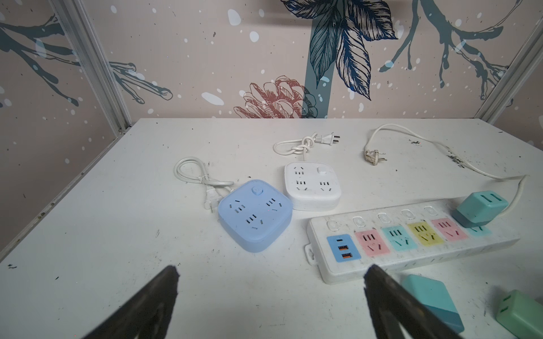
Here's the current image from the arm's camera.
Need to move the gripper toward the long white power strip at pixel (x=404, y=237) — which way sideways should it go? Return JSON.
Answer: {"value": "right"}
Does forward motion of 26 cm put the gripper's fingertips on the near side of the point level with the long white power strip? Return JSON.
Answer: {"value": false}
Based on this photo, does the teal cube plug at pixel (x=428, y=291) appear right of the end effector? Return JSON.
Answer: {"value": true}
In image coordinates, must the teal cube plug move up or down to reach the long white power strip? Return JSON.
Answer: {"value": "up"}
